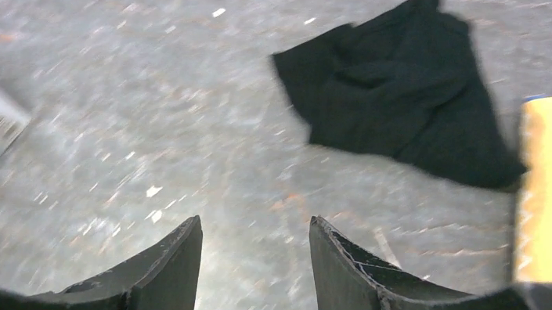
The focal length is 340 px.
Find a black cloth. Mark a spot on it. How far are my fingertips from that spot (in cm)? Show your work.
Where the fingertips would meet: at (255, 223), depth ≈ 15.0 cm
Black cloth: at (388, 94), depth ≈ 27.5 cm
Forward = object depth − fingertip depth = 27.5 − 15.0 = 12.5 cm
Right of the fingertips ≈ 10.7 cm
Down from the fingertips ≈ -9.1 cm
Total distance = √(forward² + right² + down²) = √(12.5² + 10.7² + (-9.1)²) = 18.8 cm
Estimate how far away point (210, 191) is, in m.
0.321
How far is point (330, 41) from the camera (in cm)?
32.7
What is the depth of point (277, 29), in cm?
34.8
